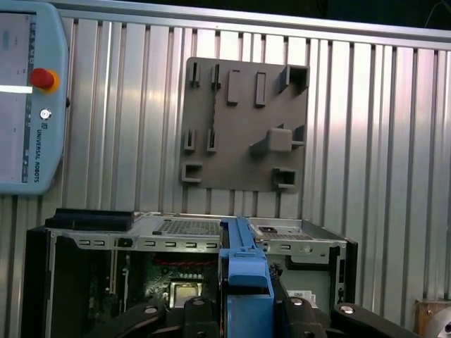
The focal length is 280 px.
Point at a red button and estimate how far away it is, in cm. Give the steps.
Location: (41, 77)
Edges: (39, 87), (45, 69)
Span in the image = √((45 - 39)² + (87 - 69)²) = 19 px
Physical span ≈ 2.7 cm
Depth = focal length × physical span / span in the image = 280 × 2.7 / 19 = 39.8 cm
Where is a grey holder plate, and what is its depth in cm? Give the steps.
Location: (244, 108)
Edges: (240, 189), (248, 62)
Span in the image = √((248 - 240)² + (189 - 62)²) = 127 px
Physical span ≈ 21.3 cm
Depth = focal length × physical span / span in the image = 280 × 21.3 / 127 = 47.0 cm
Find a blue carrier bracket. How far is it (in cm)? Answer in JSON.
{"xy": [249, 306], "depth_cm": 12.1}
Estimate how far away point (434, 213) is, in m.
0.50
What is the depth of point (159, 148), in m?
0.47
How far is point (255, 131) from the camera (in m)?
0.47
